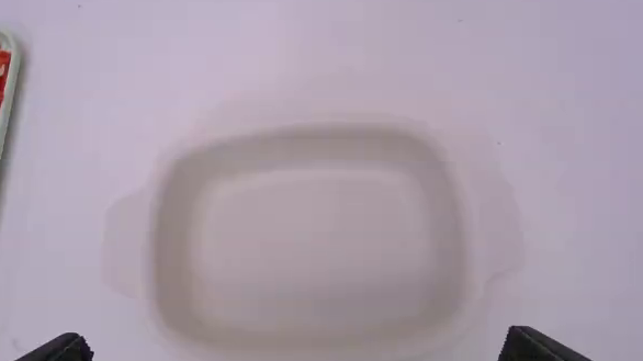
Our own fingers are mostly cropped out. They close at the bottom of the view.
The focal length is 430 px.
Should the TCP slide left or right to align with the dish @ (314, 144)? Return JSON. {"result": "right"}
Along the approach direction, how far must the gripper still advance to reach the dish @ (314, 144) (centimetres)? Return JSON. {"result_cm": 20}
